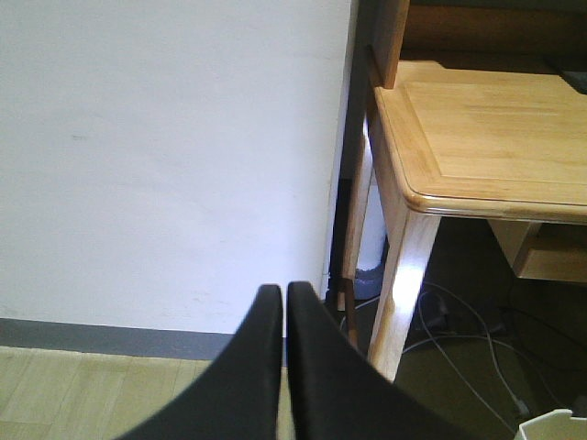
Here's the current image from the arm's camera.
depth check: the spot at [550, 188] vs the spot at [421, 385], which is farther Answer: spot at [421, 385]
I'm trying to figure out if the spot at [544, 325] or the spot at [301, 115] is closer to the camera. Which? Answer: spot at [301, 115]
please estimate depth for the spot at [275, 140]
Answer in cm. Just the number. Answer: 79.0
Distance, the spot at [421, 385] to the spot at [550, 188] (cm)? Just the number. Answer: 79.9
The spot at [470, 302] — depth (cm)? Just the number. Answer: 136.4
